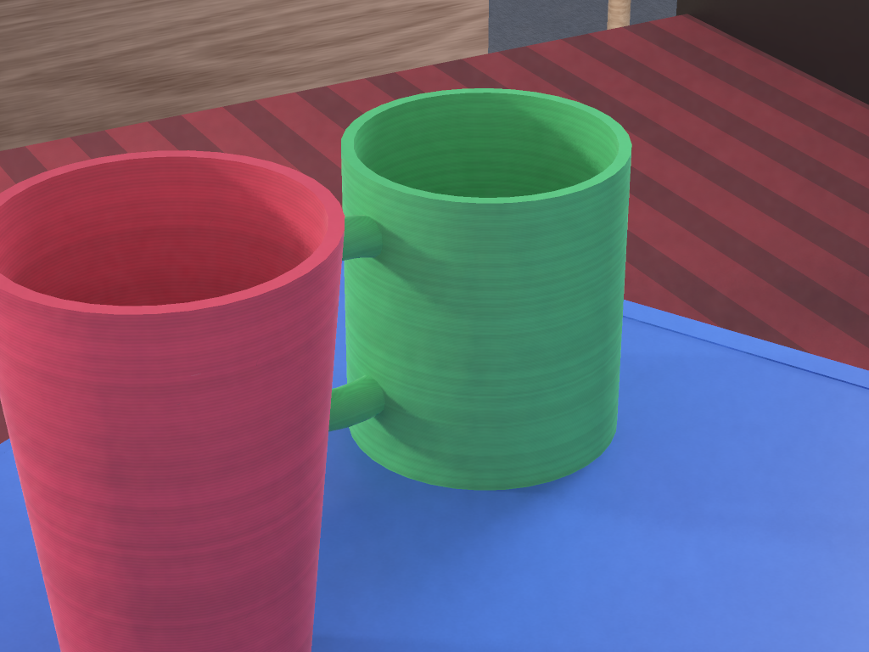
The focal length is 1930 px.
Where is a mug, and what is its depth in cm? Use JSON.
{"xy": [483, 285], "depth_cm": 44.0}
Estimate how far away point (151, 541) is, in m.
0.344
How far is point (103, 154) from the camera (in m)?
1.048
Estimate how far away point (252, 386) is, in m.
0.332
